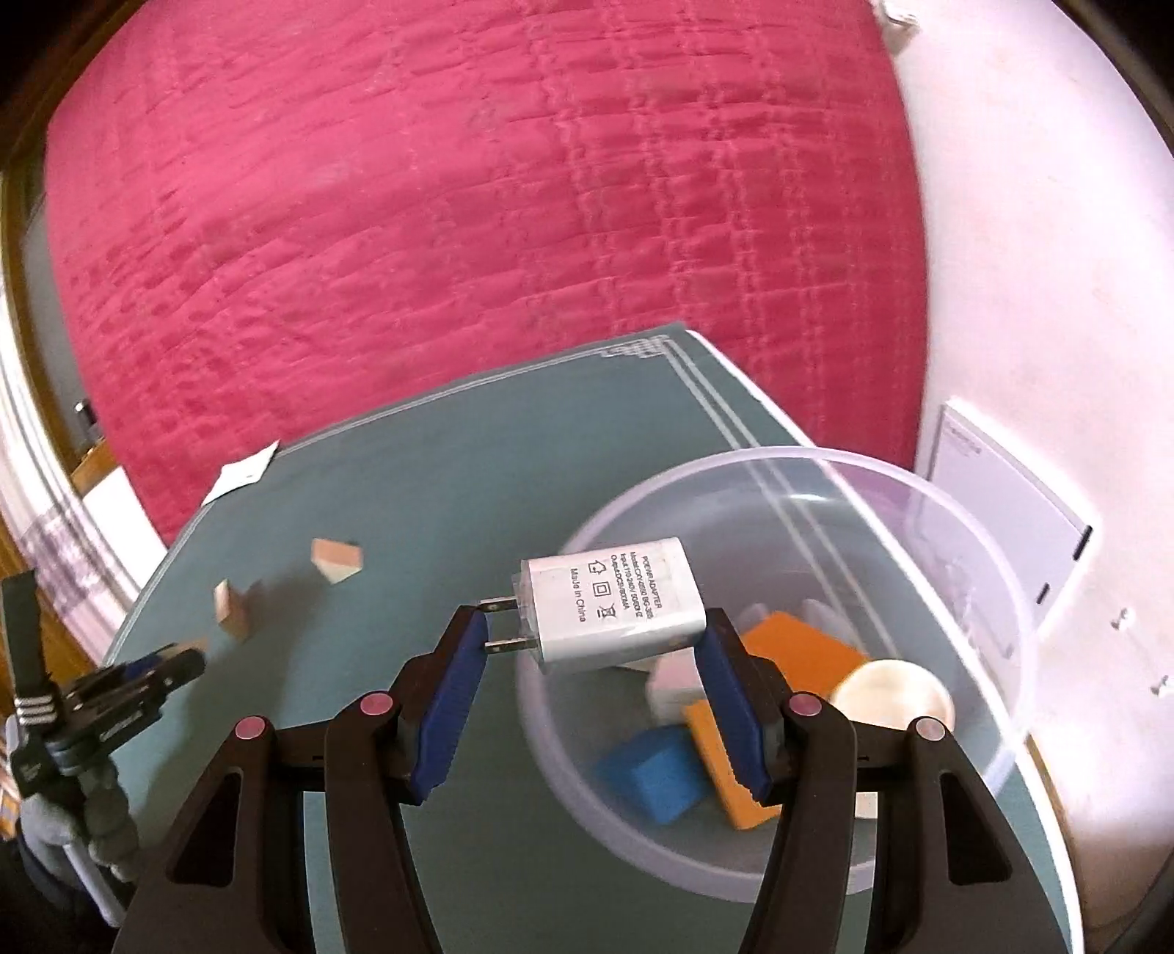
To grasp the white power adapter, what opening width is needed, in cm? A rough figure will do. Answer in JSON. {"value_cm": 3}
Find the depth of the white power adapter. Measure in cm. A rough figure will do. Answer in JSON. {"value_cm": 11}
Next: overall length of the white power adapter. Measure in cm. A rough figure will do. Answer in JSON. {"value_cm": 5}
